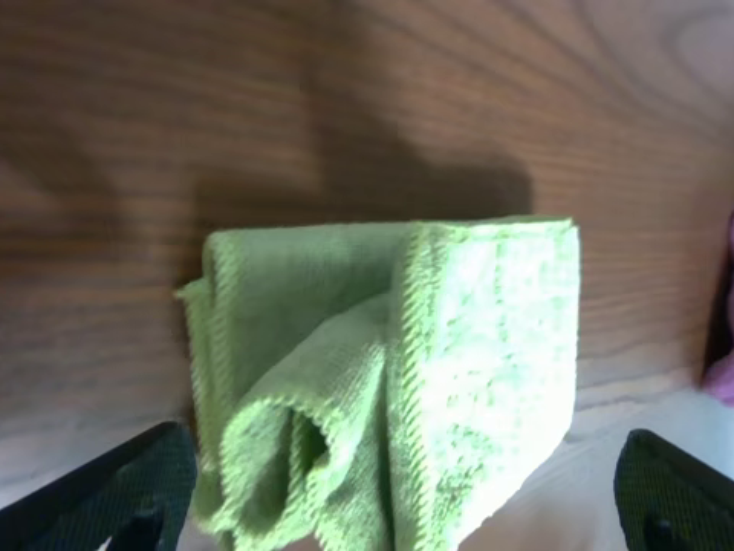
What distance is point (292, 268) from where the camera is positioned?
5.34 inches

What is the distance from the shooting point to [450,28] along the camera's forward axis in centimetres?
18.4

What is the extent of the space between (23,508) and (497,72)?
20.3 cm

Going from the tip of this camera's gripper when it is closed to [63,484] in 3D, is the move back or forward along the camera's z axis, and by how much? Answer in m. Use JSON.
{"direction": "back", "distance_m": 0.025}

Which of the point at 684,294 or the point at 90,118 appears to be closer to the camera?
the point at 90,118

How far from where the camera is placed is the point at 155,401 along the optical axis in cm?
14.1

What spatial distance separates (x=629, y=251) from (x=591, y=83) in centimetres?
11.0

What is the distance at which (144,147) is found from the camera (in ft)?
0.426

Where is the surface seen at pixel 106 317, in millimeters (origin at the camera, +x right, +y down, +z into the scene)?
(-66, 11, 131)

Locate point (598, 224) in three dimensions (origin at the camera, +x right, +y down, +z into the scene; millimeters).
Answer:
(129, -29, 269)

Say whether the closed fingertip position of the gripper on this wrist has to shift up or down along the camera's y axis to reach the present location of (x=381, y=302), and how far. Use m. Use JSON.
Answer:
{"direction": "up", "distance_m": 0.026}

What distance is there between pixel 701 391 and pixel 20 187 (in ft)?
1.629

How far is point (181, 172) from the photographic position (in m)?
0.136

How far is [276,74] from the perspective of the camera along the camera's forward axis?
14.7 cm

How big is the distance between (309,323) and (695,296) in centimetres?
36.2

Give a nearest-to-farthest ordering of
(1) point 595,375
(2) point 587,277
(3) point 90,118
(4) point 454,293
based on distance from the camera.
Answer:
(3) point 90,118 → (4) point 454,293 → (2) point 587,277 → (1) point 595,375

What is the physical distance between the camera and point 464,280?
5.78 inches

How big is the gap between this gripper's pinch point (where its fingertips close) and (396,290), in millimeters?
42

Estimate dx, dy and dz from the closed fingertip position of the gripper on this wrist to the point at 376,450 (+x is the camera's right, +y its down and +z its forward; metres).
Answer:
(-0.003, 0.012, 0.035)

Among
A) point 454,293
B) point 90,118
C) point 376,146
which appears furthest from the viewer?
point 376,146

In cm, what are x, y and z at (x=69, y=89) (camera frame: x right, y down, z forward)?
(-6.8, -4.3, 11.9)

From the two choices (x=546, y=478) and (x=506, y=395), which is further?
(x=546, y=478)

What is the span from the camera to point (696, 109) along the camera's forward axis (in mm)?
327

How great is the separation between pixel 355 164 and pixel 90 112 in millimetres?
77

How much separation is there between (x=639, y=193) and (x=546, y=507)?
19.6cm

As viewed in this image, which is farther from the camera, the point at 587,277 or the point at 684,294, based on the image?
the point at 684,294

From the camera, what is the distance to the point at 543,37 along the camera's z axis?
0.217m
